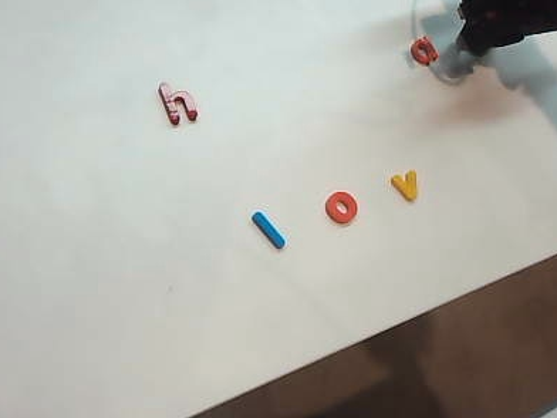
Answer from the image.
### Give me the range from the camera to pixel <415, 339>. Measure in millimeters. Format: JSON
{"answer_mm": 1250}

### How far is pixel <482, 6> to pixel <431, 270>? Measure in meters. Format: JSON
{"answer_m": 0.209}

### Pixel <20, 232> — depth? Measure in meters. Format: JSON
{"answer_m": 0.428}

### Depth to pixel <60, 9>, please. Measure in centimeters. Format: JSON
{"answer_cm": 48.8}

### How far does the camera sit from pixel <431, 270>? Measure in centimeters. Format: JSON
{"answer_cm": 49.8}

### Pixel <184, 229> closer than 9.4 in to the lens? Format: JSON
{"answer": false}

